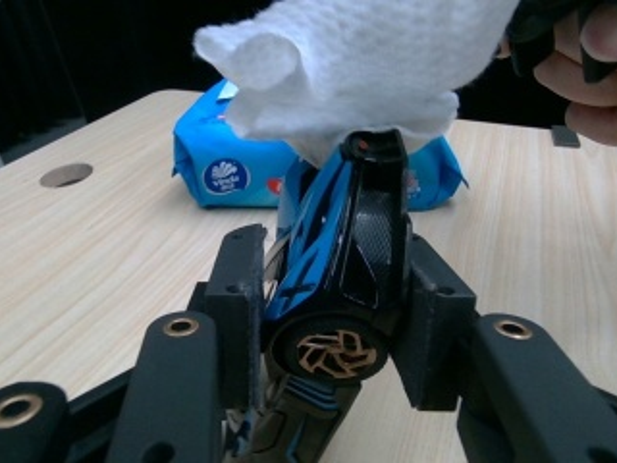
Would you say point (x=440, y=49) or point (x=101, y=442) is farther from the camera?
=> point (x=440, y=49)
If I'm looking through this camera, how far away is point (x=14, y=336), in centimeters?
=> 23.2 centimetres
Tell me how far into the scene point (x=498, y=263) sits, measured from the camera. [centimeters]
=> 27.6 centimetres
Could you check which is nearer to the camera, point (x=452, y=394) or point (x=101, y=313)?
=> point (x=452, y=394)
